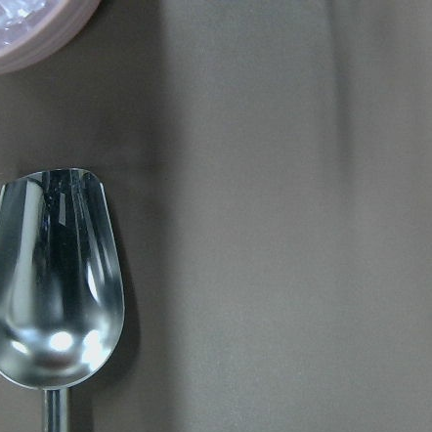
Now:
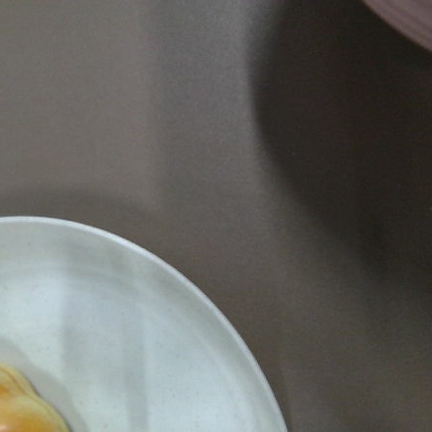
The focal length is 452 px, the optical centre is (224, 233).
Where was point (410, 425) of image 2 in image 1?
out of view
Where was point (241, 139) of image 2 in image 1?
out of view
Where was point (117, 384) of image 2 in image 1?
out of view
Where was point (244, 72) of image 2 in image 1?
out of view
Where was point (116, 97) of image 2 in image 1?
out of view
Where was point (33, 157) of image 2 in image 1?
out of view
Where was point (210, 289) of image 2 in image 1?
out of view
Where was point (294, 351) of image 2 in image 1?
out of view
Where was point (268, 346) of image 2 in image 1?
out of view
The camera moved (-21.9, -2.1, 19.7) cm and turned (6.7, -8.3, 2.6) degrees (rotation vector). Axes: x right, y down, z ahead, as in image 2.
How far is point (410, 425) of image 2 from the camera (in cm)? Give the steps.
Match in image 1: out of view, so can't triangulate
Depth ≈ 16.1 cm
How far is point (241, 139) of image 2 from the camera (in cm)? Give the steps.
Match in image 1: out of view, so can't triangulate
Depth ≈ 17.5 cm
